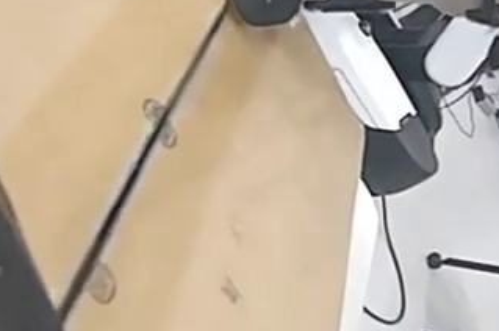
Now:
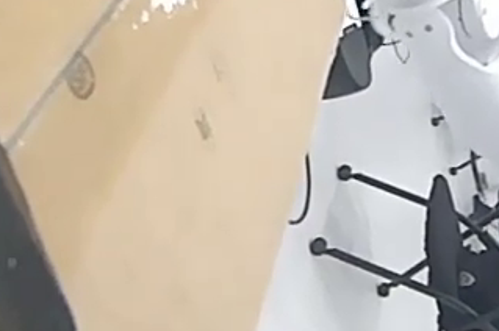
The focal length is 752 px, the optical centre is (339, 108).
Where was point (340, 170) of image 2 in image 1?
[429, 259]
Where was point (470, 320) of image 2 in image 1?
out of view
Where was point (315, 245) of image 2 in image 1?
out of view
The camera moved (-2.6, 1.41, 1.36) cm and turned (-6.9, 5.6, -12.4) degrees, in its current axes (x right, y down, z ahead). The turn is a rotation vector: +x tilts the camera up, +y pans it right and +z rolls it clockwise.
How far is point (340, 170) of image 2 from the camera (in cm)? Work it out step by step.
Same point in image 1: (429, 259)
Lens distortion: small
With the camera's turn undone = (429, 259) rotated by (6.9, -5.6, 12.4) degrees = (331, 174)
Parallax in x = 331 − 340 = -9 px, too small to triangulate
Depth ≈ 298.2 cm
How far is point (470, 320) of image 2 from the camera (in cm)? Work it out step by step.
Same point in image 1: out of view, so can't triangulate
Depth ≈ 258.0 cm
